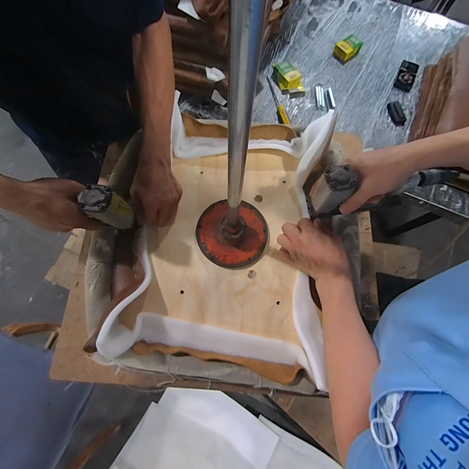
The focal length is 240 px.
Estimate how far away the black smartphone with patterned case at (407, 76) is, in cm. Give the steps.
Endpoints: (411, 62), (400, 90)
Real span ≈ 14.2 cm
Apparent span = √((411 − 400)² + (90 − 62)²) = 30 px
Distance from the camera = focal length × real span / apparent span = 240 × 14.2 / 30 = 113.6 cm
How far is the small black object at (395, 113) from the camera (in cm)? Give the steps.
Endpoints: (391, 101), (401, 126)
Real span ≈ 11.6 cm
Apparent span = √((401 − 391)² + (126 − 101)²) = 27 px
Distance from the camera = focal length × real span / apparent span = 240 × 11.6 / 27 = 103.1 cm
